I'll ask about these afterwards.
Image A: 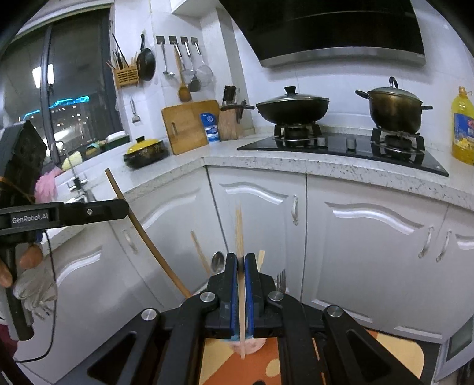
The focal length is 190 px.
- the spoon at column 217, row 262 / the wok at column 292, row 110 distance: 23.8 in.
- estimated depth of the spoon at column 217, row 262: 12.0 in.
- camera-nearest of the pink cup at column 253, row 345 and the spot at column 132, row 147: The pink cup at column 253, row 345.
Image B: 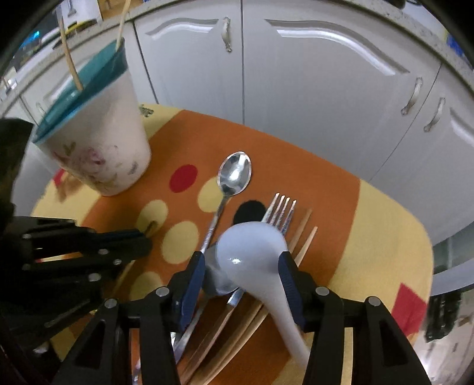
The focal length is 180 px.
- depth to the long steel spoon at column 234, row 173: 6.4 in.
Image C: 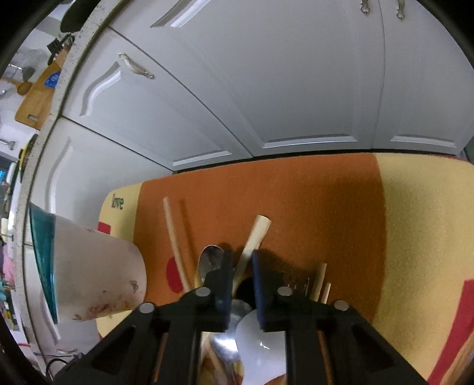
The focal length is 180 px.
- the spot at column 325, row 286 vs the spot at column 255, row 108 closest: The spot at column 325, row 286.
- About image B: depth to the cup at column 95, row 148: 4.4 in.
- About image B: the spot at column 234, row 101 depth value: 19.6 in.
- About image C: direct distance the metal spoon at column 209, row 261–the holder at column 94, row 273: 4.4 in.
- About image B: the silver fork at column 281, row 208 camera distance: 6.2 in.
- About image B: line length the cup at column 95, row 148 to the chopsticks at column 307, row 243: 7.8 in.
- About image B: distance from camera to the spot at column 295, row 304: 3.0 in.
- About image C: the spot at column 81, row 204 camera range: 19.2 in.
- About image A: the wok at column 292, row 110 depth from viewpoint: 25.5 in.
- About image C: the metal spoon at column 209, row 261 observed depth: 5.2 in.
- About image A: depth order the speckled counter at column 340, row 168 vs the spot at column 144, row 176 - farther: The spot at column 144, row 176.
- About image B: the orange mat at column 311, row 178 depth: 6.9 in.
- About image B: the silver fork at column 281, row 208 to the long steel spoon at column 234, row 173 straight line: 2.1 in.
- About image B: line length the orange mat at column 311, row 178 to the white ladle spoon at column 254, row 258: 4.2 in.
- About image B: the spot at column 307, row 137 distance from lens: 18.5 in.
